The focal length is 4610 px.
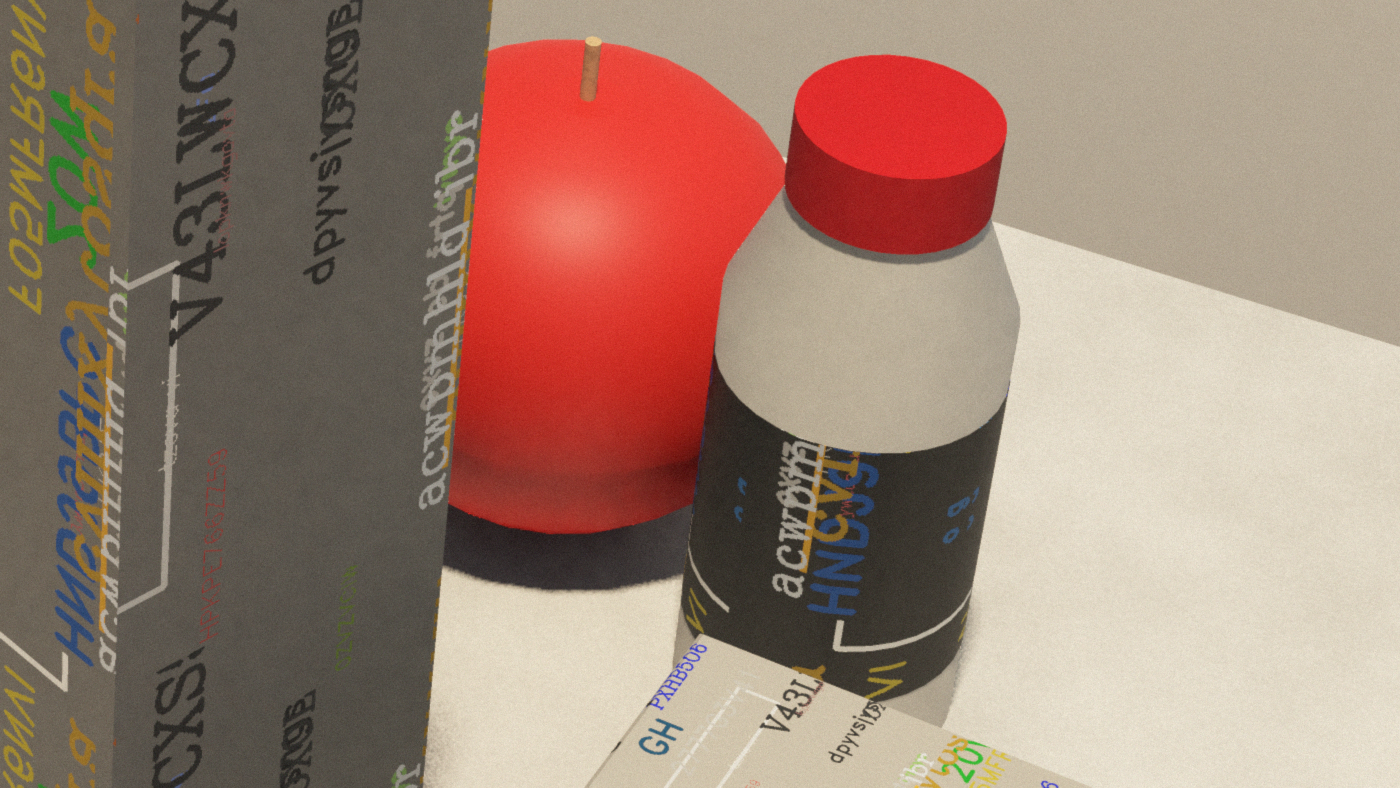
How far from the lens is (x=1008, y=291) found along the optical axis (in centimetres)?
66.0

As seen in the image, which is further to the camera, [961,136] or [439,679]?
[439,679]

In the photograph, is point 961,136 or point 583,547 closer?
point 961,136

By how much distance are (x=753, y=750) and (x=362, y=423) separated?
0.219 feet

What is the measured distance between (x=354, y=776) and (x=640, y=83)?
0.443 ft

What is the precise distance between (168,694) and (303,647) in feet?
0.077

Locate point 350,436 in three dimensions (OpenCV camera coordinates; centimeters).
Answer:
(-4.4, 0.5, 58.1)

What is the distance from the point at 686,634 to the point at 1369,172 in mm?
441

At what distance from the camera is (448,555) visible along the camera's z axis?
0.726 m

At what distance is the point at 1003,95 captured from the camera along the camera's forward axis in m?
1.124

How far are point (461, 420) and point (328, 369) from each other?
0.124m

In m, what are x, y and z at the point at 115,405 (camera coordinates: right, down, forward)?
(-0.069, 0.001, 0.545)

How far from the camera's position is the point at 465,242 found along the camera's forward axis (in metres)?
0.578

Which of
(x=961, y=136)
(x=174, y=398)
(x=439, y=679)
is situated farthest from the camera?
(x=439, y=679)

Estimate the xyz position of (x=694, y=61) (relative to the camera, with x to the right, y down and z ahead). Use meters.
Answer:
(-0.001, -0.083, 1.152)

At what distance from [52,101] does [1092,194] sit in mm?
626

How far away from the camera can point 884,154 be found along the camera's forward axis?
0.637 metres

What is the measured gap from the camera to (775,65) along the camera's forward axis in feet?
3.753

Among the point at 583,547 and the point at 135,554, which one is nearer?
the point at 135,554

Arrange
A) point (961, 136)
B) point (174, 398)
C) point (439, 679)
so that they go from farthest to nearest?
point (439, 679), point (961, 136), point (174, 398)

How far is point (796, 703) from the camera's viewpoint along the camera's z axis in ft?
1.980

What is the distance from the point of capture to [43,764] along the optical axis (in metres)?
0.593

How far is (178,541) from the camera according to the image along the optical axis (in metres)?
0.566
